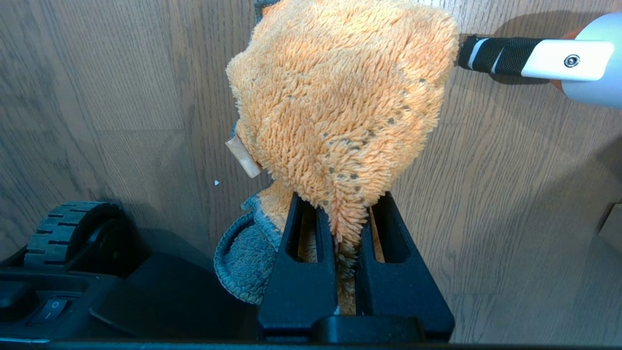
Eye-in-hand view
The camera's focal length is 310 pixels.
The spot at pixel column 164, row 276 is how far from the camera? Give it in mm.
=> 471 mm.
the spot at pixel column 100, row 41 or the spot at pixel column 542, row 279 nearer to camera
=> The spot at pixel column 100, row 41.
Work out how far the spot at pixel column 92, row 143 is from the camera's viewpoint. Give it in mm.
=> 437 mm.
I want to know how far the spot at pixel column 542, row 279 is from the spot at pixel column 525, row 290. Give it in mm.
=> 34 mm.
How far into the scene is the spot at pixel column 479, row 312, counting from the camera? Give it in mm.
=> 558 mm.
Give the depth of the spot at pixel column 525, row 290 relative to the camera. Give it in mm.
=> 534 mm.
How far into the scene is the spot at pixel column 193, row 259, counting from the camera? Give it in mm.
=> 521 mm.
